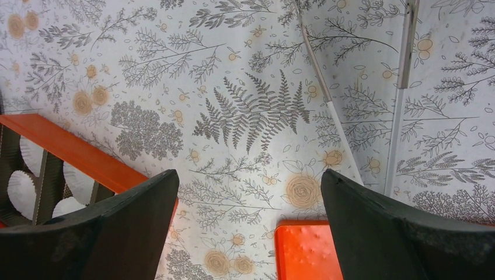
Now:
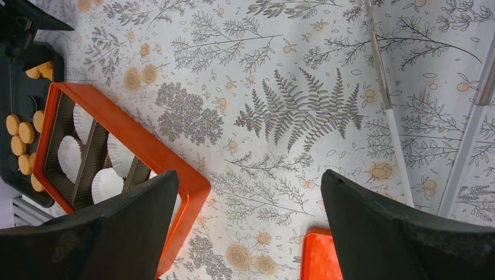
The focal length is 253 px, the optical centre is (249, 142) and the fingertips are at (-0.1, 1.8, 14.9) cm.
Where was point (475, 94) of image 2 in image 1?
[397, 79]
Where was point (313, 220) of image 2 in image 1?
[281, 213]
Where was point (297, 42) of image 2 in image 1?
[241, 49]
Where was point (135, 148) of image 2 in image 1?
[94, 172]
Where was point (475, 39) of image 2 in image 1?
[389, 32]
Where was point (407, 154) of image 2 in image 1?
[352, 139]
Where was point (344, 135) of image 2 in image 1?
[295, 130]
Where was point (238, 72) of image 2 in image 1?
[189, 83]
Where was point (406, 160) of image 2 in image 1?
[352, 145]
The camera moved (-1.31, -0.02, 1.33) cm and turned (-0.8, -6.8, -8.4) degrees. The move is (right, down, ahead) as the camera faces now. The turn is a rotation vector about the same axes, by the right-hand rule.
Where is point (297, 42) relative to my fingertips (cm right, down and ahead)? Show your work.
In image 1: (241, 49)
Lens distortion: small, but there's too little parallax to triangulate reliably
Estimated depth ≈ 29.2 cm
Right of the camera ≈ 5.6 cm
Down from the camera ≈ -11.7 cm
From the fingertips = (right, down, depth) − fingertips = (5.6, -11.7, 29.2) − (-0.1, 1.8, 14.9) = (5.7, -13.5, 14.3) cm
Between the fingers? no
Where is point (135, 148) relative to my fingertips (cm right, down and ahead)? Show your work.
In image 1: (94, 172)
Lens distortion: small
Corrected for the turn = (94, 172) rotated by (0.8, 6.8, 8.4) degrees = (130, 147)
Parallax in x = 130 − 135 = -5 px, too small to triangulate
Estimated depth ≈ 35.3 cm
Right of the camera ≈ -16.1 cm
Down from the camera ≈ 0.8 cm
From the fingertips = (right, down, depth) − fingertips = (-16.1, 0.8, 35.3) − (-0.1, 1.8, 14.9) = (-16.0, -1.0, 20.4) cm
Between the fingers? no
